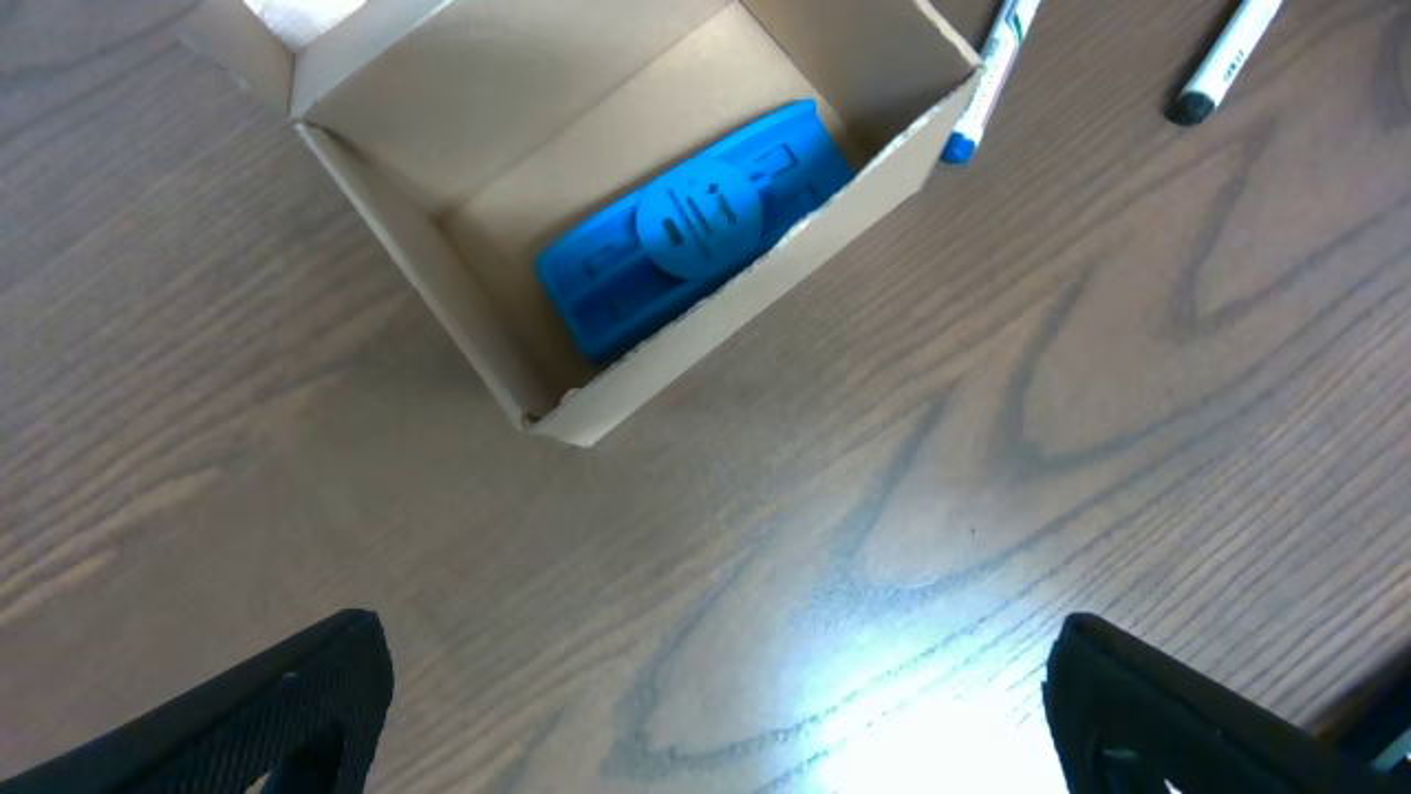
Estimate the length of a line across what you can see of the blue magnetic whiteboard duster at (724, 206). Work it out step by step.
Real span: about 14.1 cm
Edge pixels: (563, 315), (829, 137)
Span in pixels = sqrt((829 - 563)^2 + (315 - 137)^2) = 320 px
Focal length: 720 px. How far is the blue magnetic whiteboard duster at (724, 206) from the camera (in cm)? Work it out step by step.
Distance = focal length * real span / span in pixels = 720 * 14.1 / 320 = 31.7 cm
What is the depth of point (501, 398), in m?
0.23
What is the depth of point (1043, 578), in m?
0.30
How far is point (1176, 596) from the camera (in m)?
0.30
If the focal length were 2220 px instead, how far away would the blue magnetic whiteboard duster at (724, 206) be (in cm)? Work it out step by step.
Distance = focal length * real span / span in pixels = 2220 * 14.1 / 320 = 97.8 cm
